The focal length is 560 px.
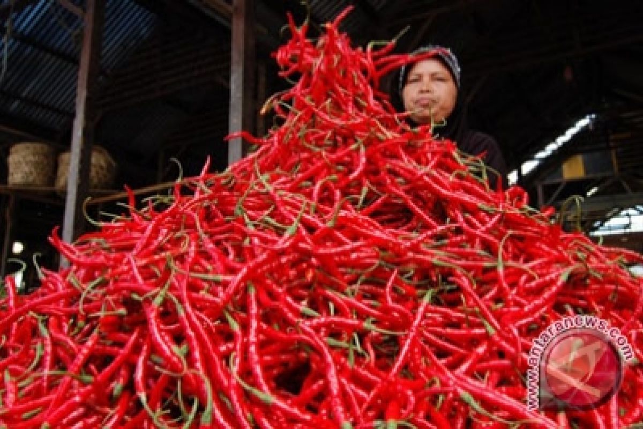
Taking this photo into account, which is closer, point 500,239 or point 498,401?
point 498,401

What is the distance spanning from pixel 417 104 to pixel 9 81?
21.2ft

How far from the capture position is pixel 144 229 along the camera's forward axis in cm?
162

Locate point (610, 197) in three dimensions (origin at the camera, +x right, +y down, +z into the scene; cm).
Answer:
(557, -33, 1081)

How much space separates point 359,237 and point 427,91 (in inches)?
46.8

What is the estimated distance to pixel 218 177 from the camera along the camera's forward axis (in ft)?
5.66

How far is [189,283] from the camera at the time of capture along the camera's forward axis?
4.25 feet

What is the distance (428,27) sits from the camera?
5.85 meters

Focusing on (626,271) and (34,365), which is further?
(626,271)

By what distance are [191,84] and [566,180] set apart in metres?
11.9

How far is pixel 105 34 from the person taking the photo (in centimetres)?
698

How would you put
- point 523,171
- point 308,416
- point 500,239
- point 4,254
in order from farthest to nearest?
1. point 523,171
2. point 4,254
3. point 500,239
4. point 308,416

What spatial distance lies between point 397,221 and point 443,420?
718 mm

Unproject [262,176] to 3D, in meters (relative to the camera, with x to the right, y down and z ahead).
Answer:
(-0.17, -0.11, 1.64)

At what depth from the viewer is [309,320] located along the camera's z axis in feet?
3.95

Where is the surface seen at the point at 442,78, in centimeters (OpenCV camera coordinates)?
(53, -59, 245)

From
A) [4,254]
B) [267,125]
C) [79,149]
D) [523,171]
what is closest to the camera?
[79,149]

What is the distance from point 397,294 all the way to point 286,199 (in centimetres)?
40

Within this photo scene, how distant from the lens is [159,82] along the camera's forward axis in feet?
22.6

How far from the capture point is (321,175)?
1658mm

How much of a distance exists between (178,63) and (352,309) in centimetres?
622

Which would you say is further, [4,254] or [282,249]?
[4,254]

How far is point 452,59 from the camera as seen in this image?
2498mm
